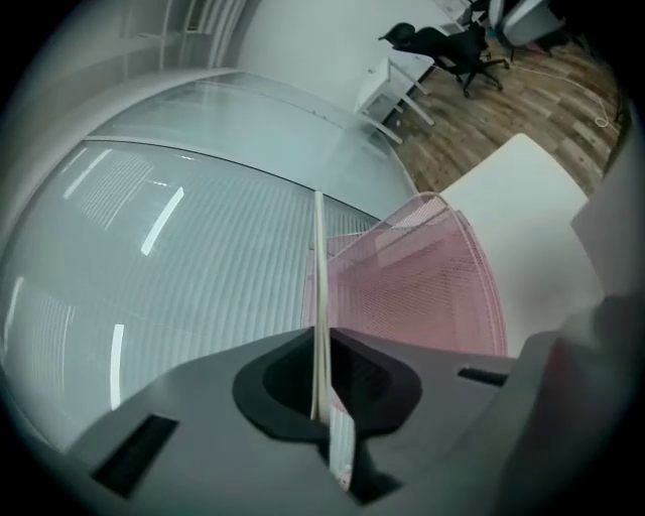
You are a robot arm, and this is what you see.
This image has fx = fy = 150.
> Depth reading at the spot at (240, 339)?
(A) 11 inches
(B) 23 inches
A
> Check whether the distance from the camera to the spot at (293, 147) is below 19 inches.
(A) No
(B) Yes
A
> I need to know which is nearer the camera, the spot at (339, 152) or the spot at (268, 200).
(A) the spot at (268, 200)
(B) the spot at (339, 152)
A
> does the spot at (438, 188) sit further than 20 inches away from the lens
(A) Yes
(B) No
A
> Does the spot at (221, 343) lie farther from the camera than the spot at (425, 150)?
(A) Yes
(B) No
B
